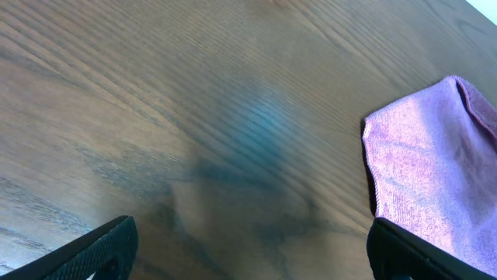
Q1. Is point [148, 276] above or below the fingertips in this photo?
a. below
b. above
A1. a

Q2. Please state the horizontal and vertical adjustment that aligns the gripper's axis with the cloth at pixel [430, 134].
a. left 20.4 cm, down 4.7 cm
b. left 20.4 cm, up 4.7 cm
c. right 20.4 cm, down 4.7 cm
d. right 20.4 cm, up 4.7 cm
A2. c

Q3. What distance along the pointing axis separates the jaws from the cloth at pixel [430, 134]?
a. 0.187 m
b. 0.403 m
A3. a

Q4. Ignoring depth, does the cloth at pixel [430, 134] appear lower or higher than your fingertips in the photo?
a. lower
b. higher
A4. b

